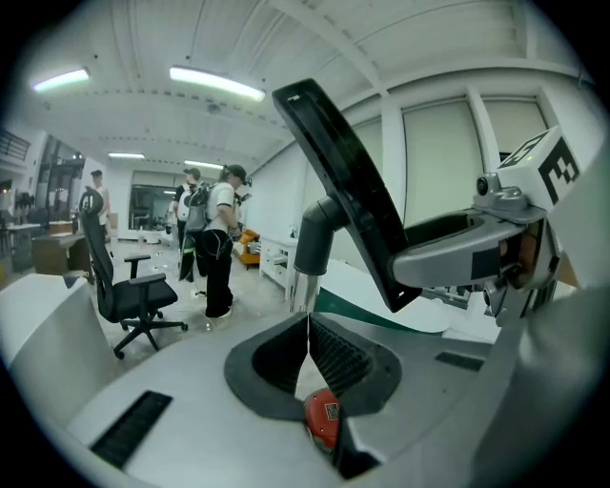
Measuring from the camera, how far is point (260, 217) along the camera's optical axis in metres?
3.824

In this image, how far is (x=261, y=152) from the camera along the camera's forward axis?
3549mm

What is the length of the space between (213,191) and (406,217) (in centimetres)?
182.4

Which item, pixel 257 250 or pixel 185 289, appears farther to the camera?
pixel 257 250

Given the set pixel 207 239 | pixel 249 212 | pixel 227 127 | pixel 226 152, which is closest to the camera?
pixel 207 239

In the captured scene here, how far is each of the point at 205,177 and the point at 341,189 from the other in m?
5.696

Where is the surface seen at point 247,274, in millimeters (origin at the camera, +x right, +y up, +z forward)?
(-1128, -630, 2553)

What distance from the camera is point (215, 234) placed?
106.6cm

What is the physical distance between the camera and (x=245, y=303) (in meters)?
1.621

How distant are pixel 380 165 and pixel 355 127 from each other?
847mm

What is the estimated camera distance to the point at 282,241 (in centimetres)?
187.9

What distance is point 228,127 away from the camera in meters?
2.300

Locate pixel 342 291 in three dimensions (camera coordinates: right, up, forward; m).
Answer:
(0.347, -0.490, 1.354)

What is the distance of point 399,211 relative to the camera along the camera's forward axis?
1.258m

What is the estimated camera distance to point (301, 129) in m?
0.110

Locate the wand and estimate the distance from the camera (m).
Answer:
[302,282], 0.156 m

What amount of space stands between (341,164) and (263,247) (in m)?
2.426

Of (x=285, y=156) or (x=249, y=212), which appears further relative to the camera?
(x=249, y=212)
